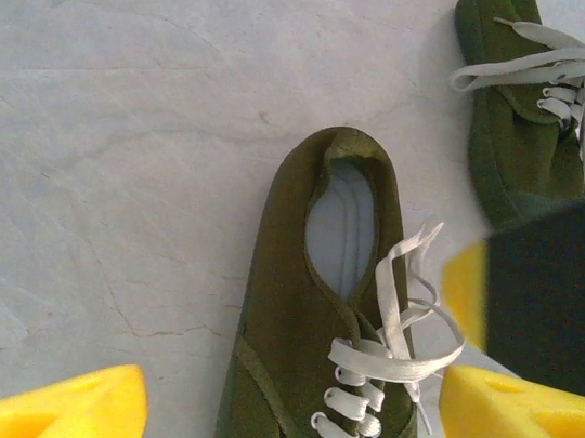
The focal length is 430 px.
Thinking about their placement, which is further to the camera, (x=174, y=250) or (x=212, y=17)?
(x=212, y=17)

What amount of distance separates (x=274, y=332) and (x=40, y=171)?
0.148 metres

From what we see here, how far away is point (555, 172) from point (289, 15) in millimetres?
235

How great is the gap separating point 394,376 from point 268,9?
0.895 ft

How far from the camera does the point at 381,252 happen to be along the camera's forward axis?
232 millimetres

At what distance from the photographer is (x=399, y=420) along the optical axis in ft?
0.654

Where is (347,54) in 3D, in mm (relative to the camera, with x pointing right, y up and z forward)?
(43, 129, 335)

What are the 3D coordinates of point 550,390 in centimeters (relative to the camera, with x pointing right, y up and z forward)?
(4.7, -3.1, 7.6)

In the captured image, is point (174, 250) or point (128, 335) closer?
point (128, 335)

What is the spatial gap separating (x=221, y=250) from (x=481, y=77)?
9.31 inches

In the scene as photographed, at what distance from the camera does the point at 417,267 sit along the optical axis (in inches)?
11.45

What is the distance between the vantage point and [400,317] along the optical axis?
21.1 centimetres

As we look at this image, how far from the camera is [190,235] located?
240mm

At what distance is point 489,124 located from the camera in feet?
1.066

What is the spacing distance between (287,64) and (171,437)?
24.8 centimetres

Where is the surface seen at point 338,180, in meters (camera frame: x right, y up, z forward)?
(0.027, 0.023, 0.255)

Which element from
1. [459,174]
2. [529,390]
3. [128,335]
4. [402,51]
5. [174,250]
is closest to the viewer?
[529,390]

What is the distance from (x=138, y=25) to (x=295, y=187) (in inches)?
6.08

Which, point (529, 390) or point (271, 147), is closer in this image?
point (529, 390)

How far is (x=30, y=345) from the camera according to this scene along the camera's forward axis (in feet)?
0.635

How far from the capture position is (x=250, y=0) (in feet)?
1.036

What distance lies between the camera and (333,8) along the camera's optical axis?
34.7 centimetres

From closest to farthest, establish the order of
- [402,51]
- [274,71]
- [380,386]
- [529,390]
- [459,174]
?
[529,390]
[380,386]
[274,71]
[459,174]
[402,51]
